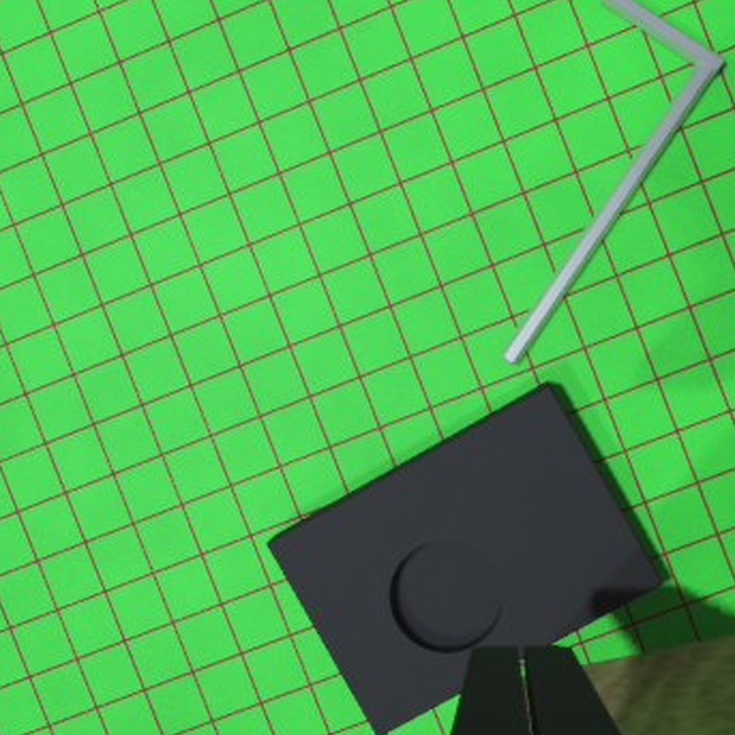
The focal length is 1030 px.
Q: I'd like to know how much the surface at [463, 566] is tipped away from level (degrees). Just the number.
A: 0
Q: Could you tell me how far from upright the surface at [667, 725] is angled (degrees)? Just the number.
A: 0
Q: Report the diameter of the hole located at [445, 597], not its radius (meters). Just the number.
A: 0.023
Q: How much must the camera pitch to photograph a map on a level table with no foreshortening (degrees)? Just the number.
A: 9
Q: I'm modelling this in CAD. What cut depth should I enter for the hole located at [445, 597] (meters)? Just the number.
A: 0.004
